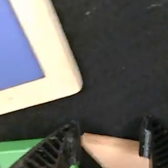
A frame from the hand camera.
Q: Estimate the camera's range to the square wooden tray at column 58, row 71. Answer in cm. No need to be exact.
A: That's 11 cm.
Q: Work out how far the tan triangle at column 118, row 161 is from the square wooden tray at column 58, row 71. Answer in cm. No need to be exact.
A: Around 5 cm, point to point.
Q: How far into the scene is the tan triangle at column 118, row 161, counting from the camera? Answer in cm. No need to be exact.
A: It's 13 cm away.
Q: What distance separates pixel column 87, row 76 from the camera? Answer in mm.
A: 115 mm, roughly.
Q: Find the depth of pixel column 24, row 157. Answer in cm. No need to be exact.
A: 10 cm or so.
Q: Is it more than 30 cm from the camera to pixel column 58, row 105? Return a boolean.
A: False
